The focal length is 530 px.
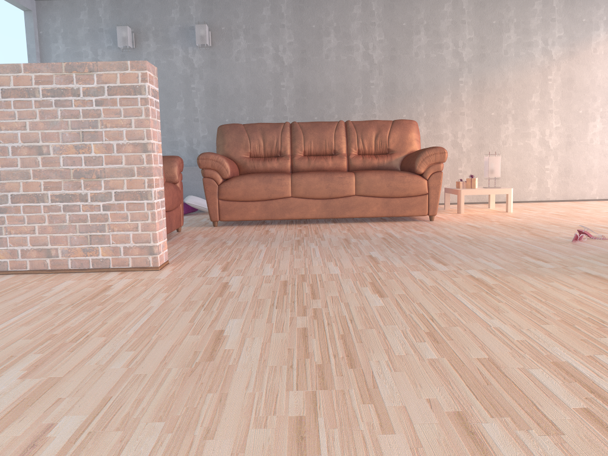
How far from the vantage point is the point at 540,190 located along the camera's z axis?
6.37m

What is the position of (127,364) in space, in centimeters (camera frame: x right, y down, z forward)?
(-48, 37, 142)

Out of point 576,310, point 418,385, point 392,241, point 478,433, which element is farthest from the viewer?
point 392,241

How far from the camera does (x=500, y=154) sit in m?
6.32

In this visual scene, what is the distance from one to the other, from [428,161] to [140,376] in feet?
12.1

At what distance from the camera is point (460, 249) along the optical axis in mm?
3156

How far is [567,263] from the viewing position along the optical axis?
2.65 m

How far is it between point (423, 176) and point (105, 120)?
2842mm

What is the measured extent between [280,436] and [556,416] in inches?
22.3

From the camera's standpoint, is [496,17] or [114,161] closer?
[114,161]

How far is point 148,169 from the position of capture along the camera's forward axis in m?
2.67

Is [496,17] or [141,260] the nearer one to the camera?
[141,260]

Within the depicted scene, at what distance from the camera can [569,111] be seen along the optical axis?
6.27 meters

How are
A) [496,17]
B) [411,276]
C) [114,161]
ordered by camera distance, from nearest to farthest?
[411,276], [114,161], [496,17]

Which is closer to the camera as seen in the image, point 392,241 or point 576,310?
point 576,310

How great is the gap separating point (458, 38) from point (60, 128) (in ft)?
16.2

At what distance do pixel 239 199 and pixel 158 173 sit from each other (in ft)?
6.04

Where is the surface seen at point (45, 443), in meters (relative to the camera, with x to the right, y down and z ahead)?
(-0.50, 0.42, 1.02)

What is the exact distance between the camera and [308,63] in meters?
6.16

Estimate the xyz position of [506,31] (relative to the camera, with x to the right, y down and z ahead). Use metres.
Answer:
(2.36, -2.30, 6.15)

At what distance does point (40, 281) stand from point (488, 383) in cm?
213

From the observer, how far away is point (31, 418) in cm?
113

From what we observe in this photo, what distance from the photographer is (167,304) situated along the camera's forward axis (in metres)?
2.04
